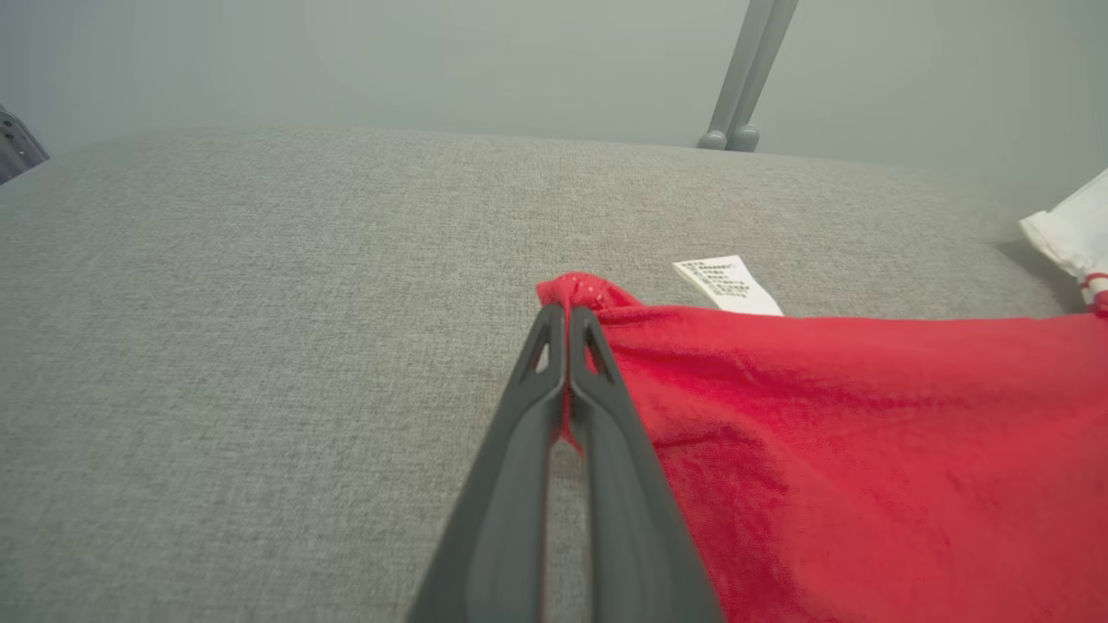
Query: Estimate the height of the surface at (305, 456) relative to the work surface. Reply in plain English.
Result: Its height is 0.0 cm.
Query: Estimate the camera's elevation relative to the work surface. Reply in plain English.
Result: It's 12.5 cm up.
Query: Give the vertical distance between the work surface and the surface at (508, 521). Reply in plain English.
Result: Its height is 6.1 cm.
